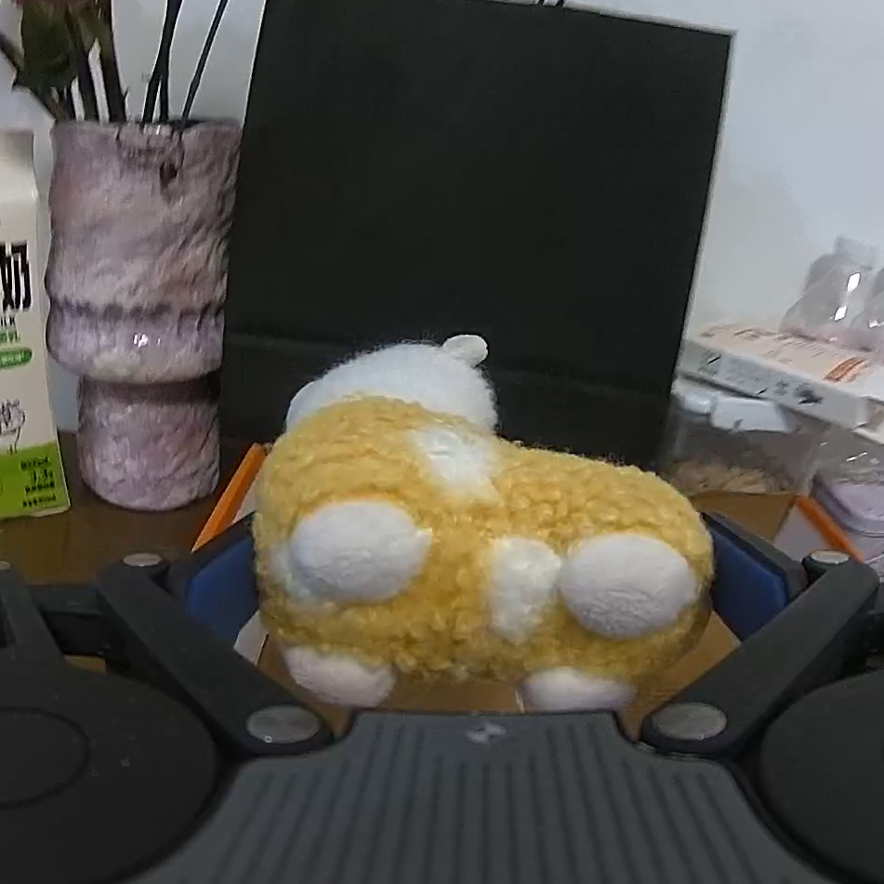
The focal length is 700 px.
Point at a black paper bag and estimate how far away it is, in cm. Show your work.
Location: (447, 165)
Opposite edges: (237, 203), (695, 257)
Apparent span = sqrt((695 - 237)**2 + (257 - 203)**2) = 461 px
True span ~ 24.8 cm
Distance = focal length * true span / apparent span = 700 * 24.8 / 461 = 37.7 cm
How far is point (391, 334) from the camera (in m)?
0.375
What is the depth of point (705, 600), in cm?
11.6
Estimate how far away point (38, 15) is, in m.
0.295
